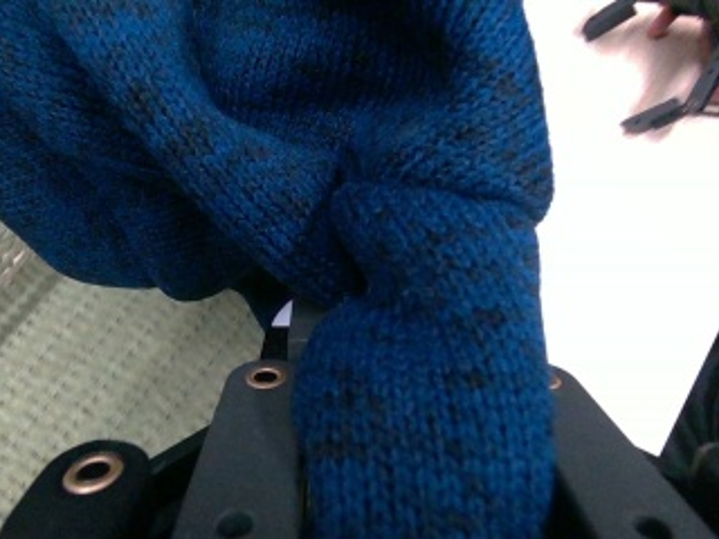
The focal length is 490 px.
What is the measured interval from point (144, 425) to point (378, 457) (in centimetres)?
33.2

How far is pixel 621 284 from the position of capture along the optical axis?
1.278 feet

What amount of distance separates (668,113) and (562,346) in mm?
203

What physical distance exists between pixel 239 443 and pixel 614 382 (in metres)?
0.37

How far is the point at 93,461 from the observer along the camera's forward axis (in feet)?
0.21

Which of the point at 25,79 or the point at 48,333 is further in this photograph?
the point at 48,333

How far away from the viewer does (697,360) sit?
378 millimetres

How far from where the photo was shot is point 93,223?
10.1 centimetres

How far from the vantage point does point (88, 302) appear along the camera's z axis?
1.173 feet

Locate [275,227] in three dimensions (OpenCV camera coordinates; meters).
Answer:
(-0.014, -0.007, 0.081)

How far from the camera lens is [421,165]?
7.0 cm

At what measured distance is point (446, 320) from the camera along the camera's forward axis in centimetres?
6.4

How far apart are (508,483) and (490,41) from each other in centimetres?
6.0

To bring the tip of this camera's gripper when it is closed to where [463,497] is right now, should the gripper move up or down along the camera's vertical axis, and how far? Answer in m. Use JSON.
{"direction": "down", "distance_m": 0.019}

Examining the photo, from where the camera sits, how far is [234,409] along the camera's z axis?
72mm

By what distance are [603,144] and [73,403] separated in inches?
18.27

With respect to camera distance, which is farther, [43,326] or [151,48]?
[43,326]

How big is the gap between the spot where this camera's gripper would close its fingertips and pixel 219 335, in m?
0.27

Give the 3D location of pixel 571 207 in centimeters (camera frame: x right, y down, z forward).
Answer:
(17.0, -5.0, 40.3)

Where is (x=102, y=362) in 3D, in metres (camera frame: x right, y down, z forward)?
(-0.190, 0.069, 0.347)

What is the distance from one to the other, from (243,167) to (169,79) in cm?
1.8

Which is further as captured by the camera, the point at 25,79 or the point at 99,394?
the point at 99,394

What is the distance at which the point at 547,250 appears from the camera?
39.3 cm

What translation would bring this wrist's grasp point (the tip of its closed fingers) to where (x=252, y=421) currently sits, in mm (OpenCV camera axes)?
(-18, 15, -44)

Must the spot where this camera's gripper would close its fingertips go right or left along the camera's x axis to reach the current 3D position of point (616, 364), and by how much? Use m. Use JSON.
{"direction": "right", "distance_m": 0.188}

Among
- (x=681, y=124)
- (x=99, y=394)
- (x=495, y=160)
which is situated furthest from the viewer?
(x=681, y=124)

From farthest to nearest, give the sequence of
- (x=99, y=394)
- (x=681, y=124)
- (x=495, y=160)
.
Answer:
(x=681, y=124)
(x=99, y=394)
(x=495, y=160)
